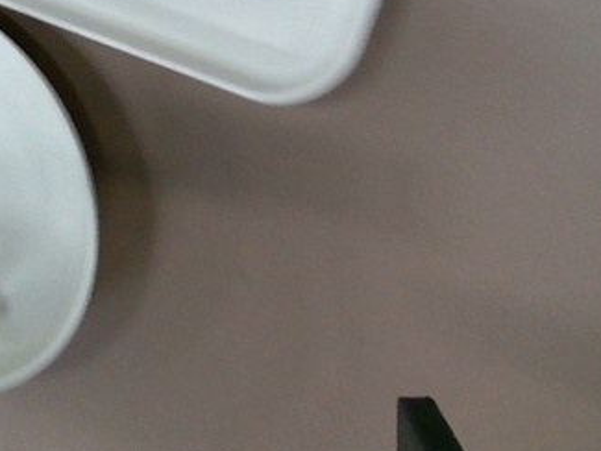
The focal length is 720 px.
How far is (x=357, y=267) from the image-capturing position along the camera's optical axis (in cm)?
30.4

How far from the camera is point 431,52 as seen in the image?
26.6cm

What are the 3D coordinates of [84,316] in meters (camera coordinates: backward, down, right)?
(-0.345, 0.044, -0.105)

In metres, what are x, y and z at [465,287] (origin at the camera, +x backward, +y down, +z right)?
(-0.297, 0.024, 0.065)

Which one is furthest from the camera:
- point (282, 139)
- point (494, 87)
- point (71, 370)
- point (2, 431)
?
point (2, 431)

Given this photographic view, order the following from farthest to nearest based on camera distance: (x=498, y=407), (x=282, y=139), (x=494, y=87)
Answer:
(x=498, y=407)
(x=282, y=139)
(x=494, y=87)

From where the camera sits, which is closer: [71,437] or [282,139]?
[282,139]

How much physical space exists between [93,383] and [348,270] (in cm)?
14.7

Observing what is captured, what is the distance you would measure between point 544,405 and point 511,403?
0.042ft

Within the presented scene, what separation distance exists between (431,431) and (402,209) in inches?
6.32

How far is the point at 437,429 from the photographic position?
0.14 m

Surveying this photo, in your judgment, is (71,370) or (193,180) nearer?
(193,180)

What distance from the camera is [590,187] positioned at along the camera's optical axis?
0.27m

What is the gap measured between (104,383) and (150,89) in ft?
0.50

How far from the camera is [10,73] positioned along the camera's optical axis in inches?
11.46

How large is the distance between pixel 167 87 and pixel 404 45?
98 mm

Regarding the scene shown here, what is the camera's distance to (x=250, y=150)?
0.29 m

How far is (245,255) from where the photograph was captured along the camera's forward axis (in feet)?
1.03

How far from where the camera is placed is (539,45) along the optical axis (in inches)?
10.14

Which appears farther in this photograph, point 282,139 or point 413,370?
point 413,370

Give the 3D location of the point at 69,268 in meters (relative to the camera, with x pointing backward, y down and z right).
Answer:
(-0.319, 0.019, -0.105)

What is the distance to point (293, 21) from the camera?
0.27 metres

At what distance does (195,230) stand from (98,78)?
7.8 centimetres
